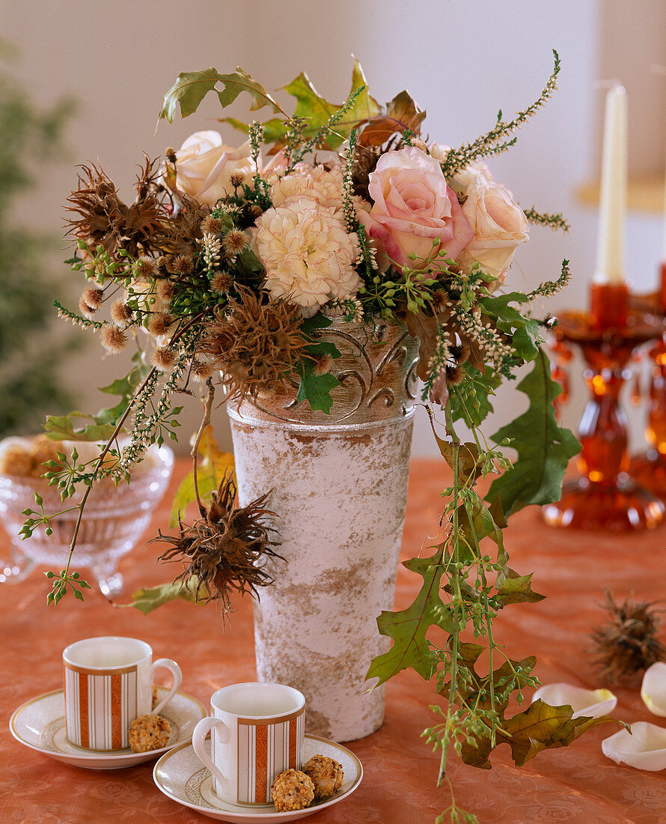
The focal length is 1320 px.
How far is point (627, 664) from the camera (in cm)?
88.6
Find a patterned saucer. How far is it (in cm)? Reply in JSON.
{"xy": [54, 735], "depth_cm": 78.2}
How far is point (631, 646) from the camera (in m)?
0.89
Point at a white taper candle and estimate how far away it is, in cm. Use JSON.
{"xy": [613, 189], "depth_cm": 114.5}
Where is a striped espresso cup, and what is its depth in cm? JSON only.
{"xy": [251, 740], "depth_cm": 70.5}
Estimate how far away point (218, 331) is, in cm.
69.4
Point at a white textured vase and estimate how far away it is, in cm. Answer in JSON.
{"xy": [331, 522], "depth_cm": 77.4}
